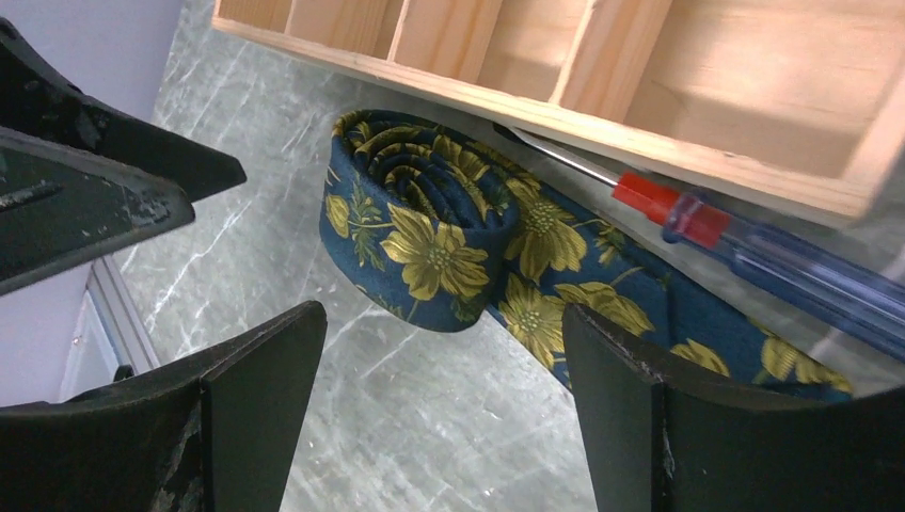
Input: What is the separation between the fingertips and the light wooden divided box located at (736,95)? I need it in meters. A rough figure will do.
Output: 0.12 m
